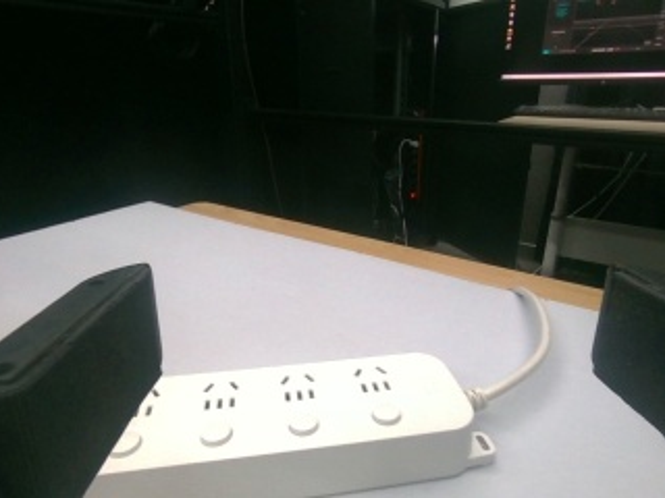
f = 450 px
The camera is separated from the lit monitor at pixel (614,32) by 139.5 cm.
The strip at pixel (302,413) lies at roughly 23.0 cm from the camera.
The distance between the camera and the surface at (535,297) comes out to 39.4 cm.
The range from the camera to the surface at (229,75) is 133.7 cm.
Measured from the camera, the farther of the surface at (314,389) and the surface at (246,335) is the surface at (246,335).
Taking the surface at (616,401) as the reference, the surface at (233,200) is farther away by 121.3 cm.
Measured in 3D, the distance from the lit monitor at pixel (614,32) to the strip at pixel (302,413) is 164.5 cm.
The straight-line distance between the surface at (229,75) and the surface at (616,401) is 130.8 cm.
